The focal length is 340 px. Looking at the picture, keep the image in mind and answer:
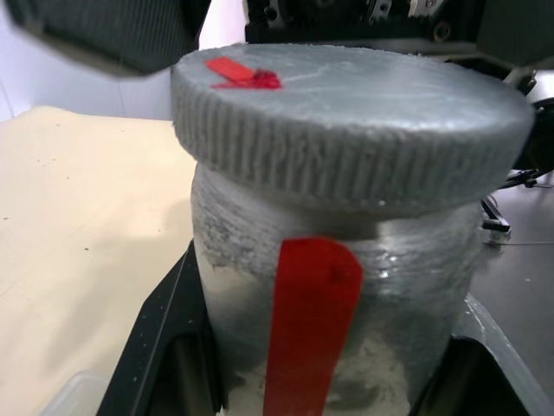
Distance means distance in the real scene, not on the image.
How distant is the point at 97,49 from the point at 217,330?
0.201ft

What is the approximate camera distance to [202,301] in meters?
0.064

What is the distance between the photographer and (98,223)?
382mm

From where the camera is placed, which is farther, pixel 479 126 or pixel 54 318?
pixel 54 318

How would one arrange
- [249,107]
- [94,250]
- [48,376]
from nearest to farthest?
[249,107]
[48,376]
[94,250]

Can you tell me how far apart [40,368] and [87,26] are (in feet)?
0.840

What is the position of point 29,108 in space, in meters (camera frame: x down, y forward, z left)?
(-0.208, 0.711, 0.516)

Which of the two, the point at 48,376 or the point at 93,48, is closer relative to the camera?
the point at 93,48

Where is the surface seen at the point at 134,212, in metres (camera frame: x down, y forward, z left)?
(0.006, 0.402, 0.167)

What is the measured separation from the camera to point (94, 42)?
6.8 centimetres

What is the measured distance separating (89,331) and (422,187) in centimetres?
28.3

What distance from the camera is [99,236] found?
0.361 metres

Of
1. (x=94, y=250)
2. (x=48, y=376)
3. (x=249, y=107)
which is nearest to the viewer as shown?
(x=249, y=107)

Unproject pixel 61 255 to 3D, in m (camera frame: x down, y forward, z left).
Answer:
(0.047, 0.334, 0.211)

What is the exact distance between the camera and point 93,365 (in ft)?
0.771

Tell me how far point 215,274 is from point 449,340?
1.73 inches

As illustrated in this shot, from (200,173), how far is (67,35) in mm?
36

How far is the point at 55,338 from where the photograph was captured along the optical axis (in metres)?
0.254

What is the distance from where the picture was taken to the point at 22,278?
0.306m

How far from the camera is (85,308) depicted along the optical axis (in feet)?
0.915

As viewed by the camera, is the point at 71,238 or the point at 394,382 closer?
the point at 394,382

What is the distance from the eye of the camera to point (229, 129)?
5.3 cm

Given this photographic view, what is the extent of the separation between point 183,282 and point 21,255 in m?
0.354
